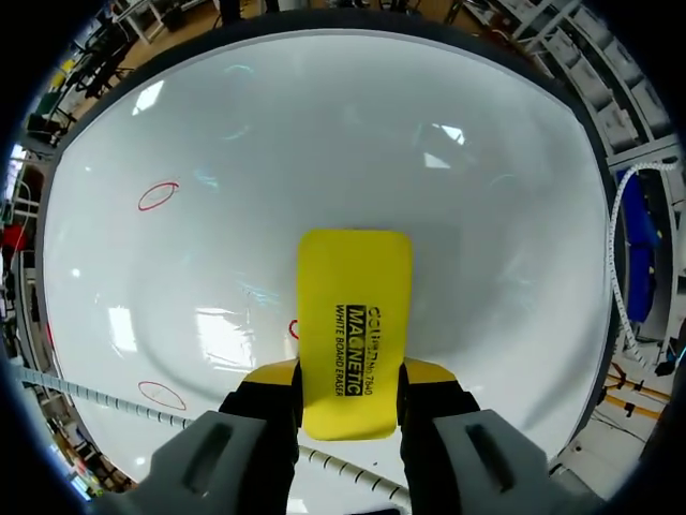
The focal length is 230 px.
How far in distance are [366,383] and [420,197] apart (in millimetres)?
102

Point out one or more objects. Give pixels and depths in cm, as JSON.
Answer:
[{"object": "yellow eraser", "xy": [354, 323], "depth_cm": 8.5}, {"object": "whiteboard", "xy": [482, 215], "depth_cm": 12.6}]

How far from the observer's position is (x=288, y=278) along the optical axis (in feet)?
0.39

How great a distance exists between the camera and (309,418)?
84 millimetres

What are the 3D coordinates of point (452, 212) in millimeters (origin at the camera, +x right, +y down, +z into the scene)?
(63, -30, 124)

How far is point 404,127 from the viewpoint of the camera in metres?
0.12

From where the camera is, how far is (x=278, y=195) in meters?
0.12

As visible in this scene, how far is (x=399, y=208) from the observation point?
0.12 metres

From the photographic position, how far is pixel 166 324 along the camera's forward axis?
0.365 feet

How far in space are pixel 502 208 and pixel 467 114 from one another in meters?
0.08

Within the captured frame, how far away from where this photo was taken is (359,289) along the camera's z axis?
0.282 ft

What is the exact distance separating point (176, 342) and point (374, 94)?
0.702ft

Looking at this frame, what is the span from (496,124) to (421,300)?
15.5cm

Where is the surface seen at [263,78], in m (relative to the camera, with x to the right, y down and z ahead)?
(-0.063, -0.136, 0.117)

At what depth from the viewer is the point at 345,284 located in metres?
0.09
